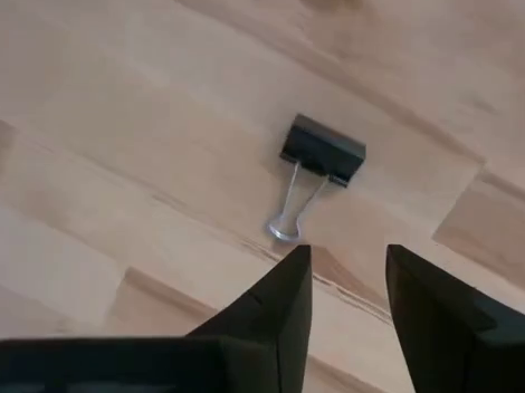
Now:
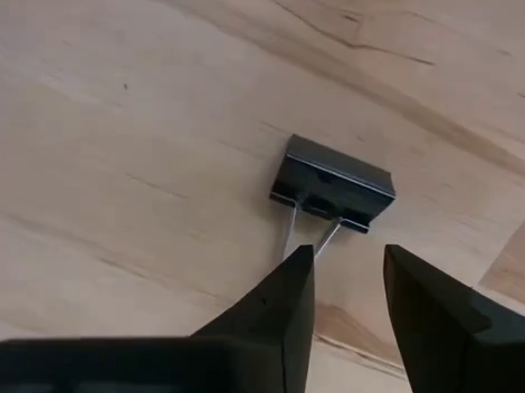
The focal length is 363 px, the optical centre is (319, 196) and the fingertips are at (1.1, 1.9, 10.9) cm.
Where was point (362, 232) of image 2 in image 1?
[343, 186]
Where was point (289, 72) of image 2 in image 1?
[300, 71]
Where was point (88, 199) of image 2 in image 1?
[151, 150]
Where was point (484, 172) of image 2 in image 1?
[434, 150]
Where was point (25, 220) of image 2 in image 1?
[104, 162]
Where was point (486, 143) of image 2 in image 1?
[437, 130]
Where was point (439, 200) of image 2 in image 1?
[401, 168]
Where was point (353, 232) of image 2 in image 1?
[337, 187]
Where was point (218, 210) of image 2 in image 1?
[241, 164]
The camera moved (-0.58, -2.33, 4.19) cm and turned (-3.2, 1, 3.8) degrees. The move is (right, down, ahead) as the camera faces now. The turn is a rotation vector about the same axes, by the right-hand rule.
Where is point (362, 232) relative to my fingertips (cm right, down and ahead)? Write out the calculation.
In image 1: (343, 186)
Lens distortion: small
With the camera's turn undone = (343, 186) rotated by (3.2, -1, -3.8) degrees = (335, 164)
Parallax in y = 164 - 232 = -68 px
Pixels from centre = 164 - 196 = -32 px
Depth = (focal length × move down - pixels from centre × move ahead) / parallax = (363 × (-2.33) - (-32) × 4.19) / (-68) = (-845.79 - (-134.08)) / (-68) = -711.71 / (-68) = 10.5 cm
Right of the camera = (x - centre x) × depth / focal length = (362 - 319) × 10.5 / 363 = 1.2 cm
Down from the camera = (y - centre y) × depth / focal length = (232 - 196) × 10.5 / 363 = 1.0 cm
Offset = (right, down, depth) - fingertips = (1.2, 1.0, 10.5) - (1.1, 1.9, 10.9) = (0.1, -0.9, -0.4) cm
If I closed now, would that point be between the fingertips? yes
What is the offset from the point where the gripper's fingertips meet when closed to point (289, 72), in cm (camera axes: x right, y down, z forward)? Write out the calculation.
In image 1: (300, 71)
Lens distortion: small
With the camera's turn undone = (300, 71) rotated by (3.2, -1, -3.8) degrees = (284, 49)
Parallax in y = 49 - 72 = -23 px
Pixels from centre = 49 - 196 = -147 px
Depth = (focal length × move down - pixels from centre × move ahead) / parallax = (363 × (-2.33) - (-147) × 4.19) / (-23) = (-845.79 - (-615.93)) / (-23) = -229.86 / (-23) = 10.0 cm
Right of the camera = (x - centre x) × depth / focal length = (289 - 319) × 10.0 / 363 = -0.8 cm
Down from the camera = (y - centre y) × depth / focal length = (72 - 196) × 10.0 / 363 = -3.4 cm
Offset = (right, down, depth) - fingertips = (-0.8, -3.4, 10.0) - (1.1, 1.9, 10.9) = (-1.9, -5.3, -0.9) cm
If I closed now, would that point be between the fingertips? no
